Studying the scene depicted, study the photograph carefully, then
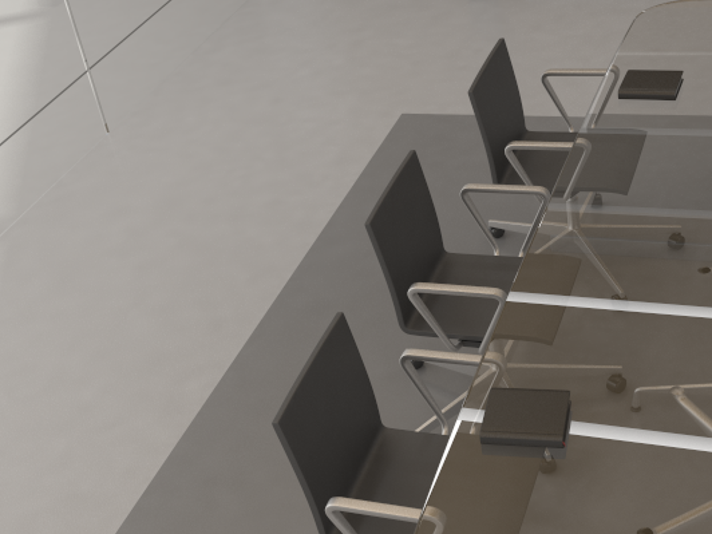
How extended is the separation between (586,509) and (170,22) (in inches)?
185

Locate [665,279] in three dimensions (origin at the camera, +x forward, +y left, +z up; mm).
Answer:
(3027, -785, -30)

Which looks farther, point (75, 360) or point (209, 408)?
point (75, 360)

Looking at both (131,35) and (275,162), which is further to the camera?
(131,35)

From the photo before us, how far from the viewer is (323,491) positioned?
2.86m

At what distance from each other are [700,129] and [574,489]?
1.55 meters

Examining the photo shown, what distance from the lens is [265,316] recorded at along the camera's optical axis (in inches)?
175

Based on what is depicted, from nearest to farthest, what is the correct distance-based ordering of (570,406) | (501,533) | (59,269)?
(501,533), (570,406), (59,269)

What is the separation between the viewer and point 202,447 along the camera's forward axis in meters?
3.89

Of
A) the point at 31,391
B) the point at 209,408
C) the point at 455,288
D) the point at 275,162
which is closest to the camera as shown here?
the point at 455,288

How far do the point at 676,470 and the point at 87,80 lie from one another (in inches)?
162

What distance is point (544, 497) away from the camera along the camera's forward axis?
2482mm

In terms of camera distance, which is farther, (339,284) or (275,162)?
(275,162)

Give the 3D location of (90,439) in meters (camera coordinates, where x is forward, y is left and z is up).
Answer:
(4.03, 0.90, -0.58)

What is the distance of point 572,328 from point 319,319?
1.60 meters

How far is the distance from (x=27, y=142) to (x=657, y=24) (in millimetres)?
2871

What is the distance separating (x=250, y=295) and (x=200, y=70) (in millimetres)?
2307

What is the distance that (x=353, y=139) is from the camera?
5.52 m

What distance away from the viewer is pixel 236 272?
15.6ft

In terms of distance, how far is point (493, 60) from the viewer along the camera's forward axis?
13.5 ft

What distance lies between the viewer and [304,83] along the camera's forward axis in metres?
6.13

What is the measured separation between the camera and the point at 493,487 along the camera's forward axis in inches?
99.5

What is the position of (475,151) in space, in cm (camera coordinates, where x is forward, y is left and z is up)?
(522, -53, 51)
